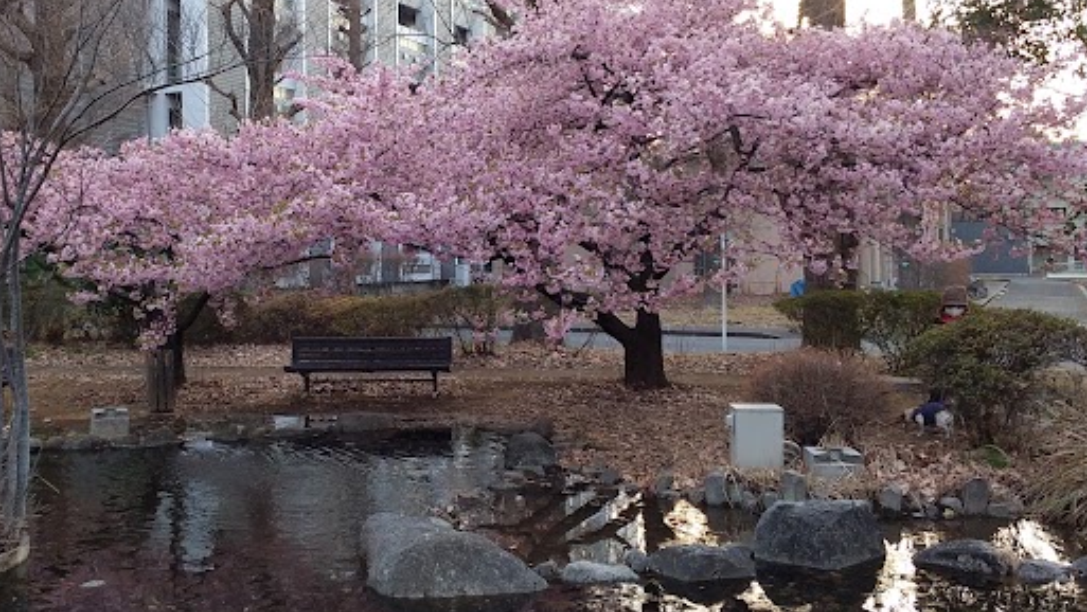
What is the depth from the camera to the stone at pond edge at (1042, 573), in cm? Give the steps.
Edge pixels: (1014, 570), (1070, 574)
True size parallel to the image plane ~ 31.1 cm
Size in the image = sqrt((1070 - 1014)**2 + (574 - 570)**2) = 56 px
Focal length ~ 1180 px
Distance = focal length * true size / size in the image = 1180 * 31.1 / 56 = 655.3 cm
